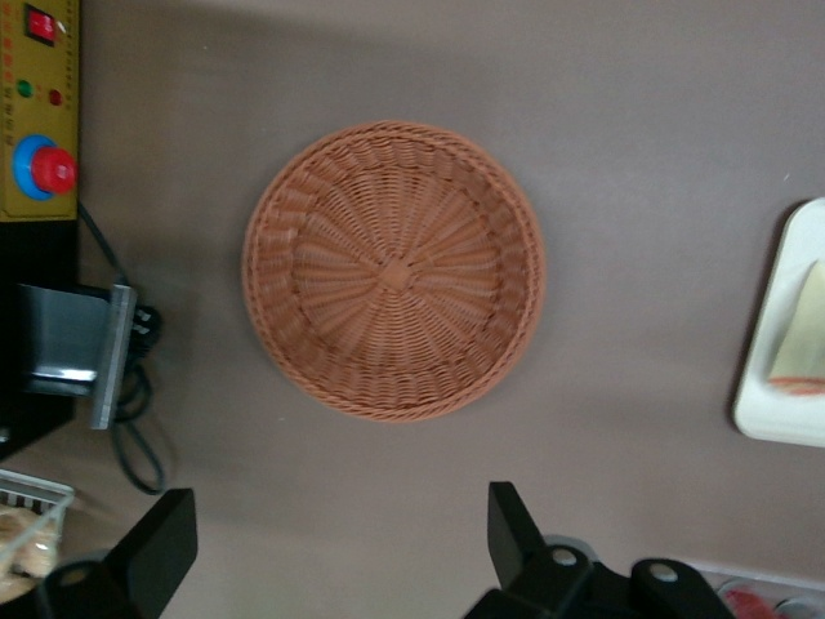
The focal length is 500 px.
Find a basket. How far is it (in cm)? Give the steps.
Pixel: (393, 254)
Edge pixels: (288, 165), (501, 378)
Size in pixels = √((501 - 288)² + (378 - 165)²) = 301 px
Actual size ≈ 29.5 cm
Distance = focal length × actual size / size in pixels = 500 × 29.5 / 301 = 49.0 cm
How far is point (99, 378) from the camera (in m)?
0.506
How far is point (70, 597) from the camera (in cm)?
9.1
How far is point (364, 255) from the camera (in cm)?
52.7
